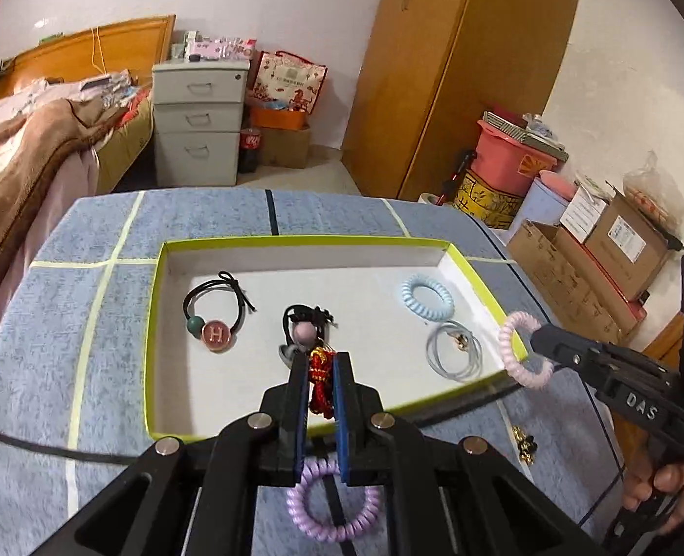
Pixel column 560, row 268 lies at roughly 23.0 inches from the camera.
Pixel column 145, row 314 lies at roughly 7.3 inches from the camera.
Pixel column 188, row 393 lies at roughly 6.1 inches from the camera.
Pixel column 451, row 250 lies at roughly 11.8 inches from the camera.
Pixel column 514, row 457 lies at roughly 6.9 inches from the camera.
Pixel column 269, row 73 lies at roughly 46.4 inches from the camera.
